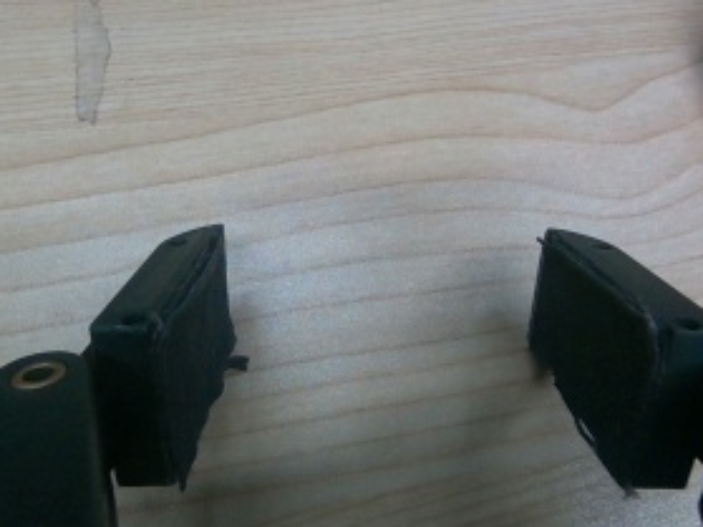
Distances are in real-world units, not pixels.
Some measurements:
What is the Euclidean distance between point (64, 243) and point (313, 407)? No need to be exact.
Answer:
6 cm
What depth would a depth sensor at the camera report for point (270, 429)? No need to be exact.
Answer:
10 cm
Distance between point (270, 429) and point (611, 170) please
No need to be exact.
Answer:
9 cm
How far is point (611, 170) from where the picture was taken? No need to be exact.
Answer:
13 cm
How far does point (64, 243) lie from the point of view of this shot? No need to be exact.
Answer:
11 cm
What's the distance to point (313, 407) from the camera position? No need to be exact.
Answer:
10 cm
What distance separates point (384, 414) from point (550, 379)? No need to be exact.
Answer:
3 cm
